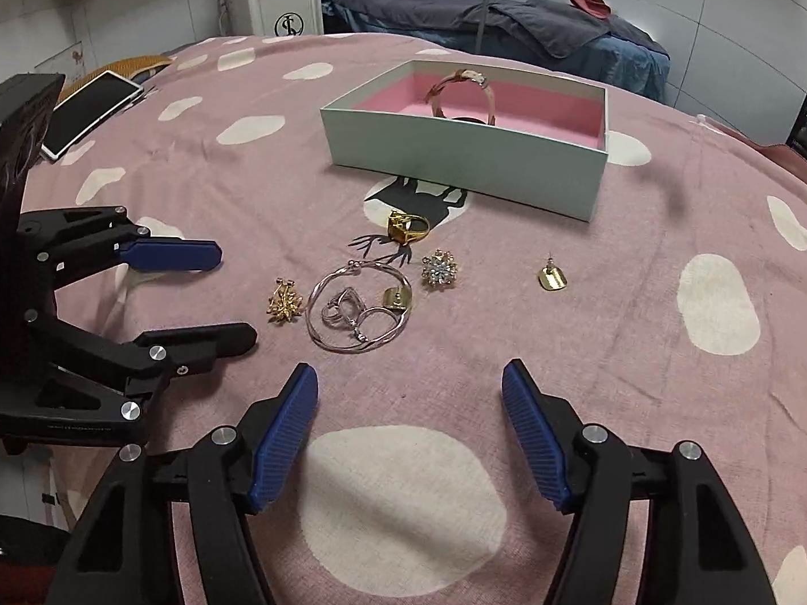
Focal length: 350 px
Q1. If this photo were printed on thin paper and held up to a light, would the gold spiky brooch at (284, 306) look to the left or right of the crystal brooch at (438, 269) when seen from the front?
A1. Left

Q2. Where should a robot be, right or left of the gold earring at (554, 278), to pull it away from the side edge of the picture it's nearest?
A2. Left

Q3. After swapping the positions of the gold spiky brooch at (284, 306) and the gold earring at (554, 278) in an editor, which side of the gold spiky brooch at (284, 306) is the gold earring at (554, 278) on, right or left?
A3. Left

